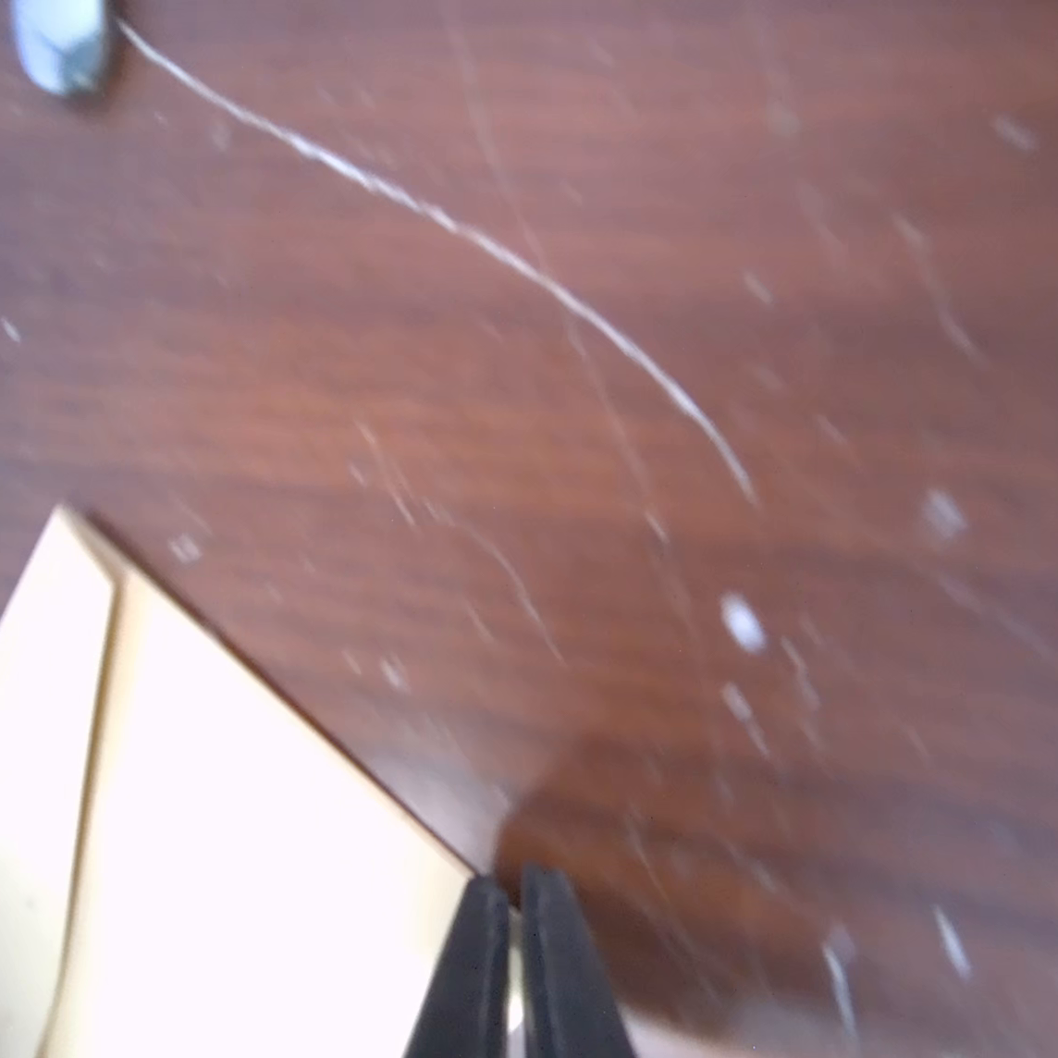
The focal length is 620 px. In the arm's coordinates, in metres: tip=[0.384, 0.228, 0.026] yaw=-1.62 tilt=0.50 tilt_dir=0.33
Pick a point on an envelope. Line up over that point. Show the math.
Envelope: at (158, 907)
Where the gripper would land: (490, 880)
Offset right in the picture ≈ -0.062 m
Offset up in the picture ≈ -0.011 m
Picture right, in the arm's axes = (cos(yaw), sin(yaw)) = (cos(-1.62), sin(-1.62)) = (-0.049, -0.999)
Picture up, in the arm's axes = (-sin(yaw), cos(yaw)) = (0.999, -0.049)
Move = offset right · picture right + offset up · picture up = -0.062 · (-0.049, -0.999) + (-0.011) · (0.999, -0.049) = (-0.008, 0.062) m
New position = tip + move = (0.384, 0.228) + (-0.008, 0.062) = (0.376, 0.290) m
Length of the move = √((-0.008)² + 0.062²) = 0.063 m
Lined up already (within 0.02 m)? 0.063 ≥ 0.02, so no
